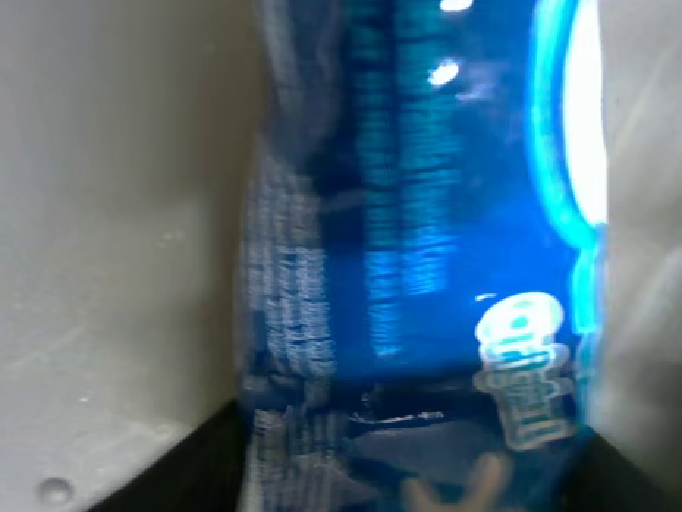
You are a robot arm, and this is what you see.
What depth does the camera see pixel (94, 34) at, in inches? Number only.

3.3

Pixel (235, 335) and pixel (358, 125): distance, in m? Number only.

0.054

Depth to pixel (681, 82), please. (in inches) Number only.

3.6

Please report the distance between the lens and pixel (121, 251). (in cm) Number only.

9.4

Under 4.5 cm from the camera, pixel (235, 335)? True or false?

false

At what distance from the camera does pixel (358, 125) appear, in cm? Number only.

6.3

